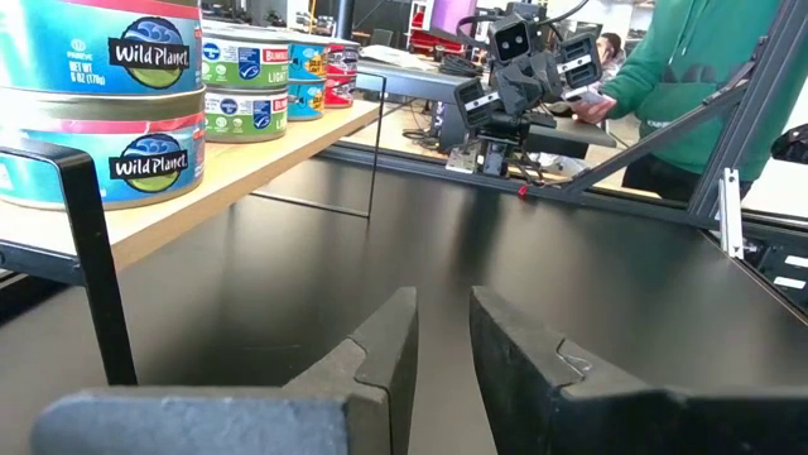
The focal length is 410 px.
TCP lateral offset to the silver-lidded can seen at <245, 113> (centimeters; count left as positive)	11
axial distance tip to the silver-lidded can seen at <245, 113> (centimeters)	17
Hand cam up/down from the gripper's centerline for the silver-lidded can seen at <245, 113>	up
